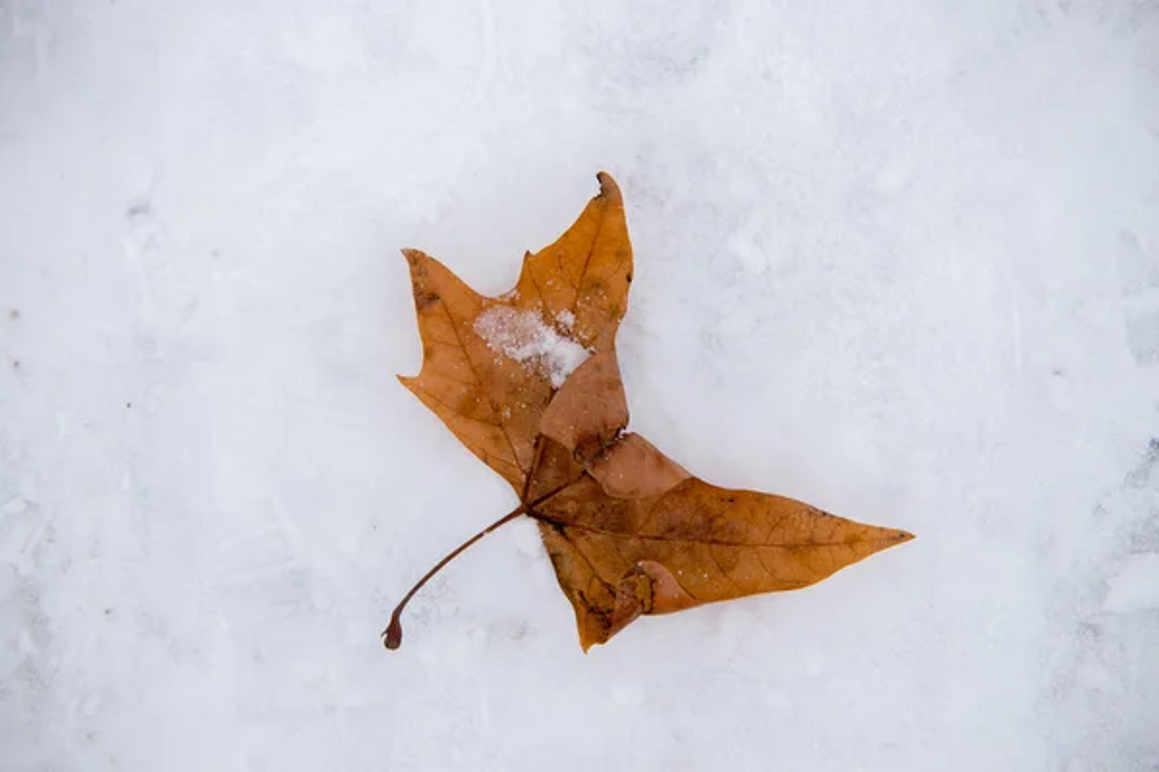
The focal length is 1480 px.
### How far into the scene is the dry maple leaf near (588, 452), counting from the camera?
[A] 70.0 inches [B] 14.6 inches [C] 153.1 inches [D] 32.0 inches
B

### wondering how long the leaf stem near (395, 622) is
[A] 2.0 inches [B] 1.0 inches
A

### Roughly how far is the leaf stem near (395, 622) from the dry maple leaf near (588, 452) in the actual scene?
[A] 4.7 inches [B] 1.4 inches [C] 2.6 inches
C

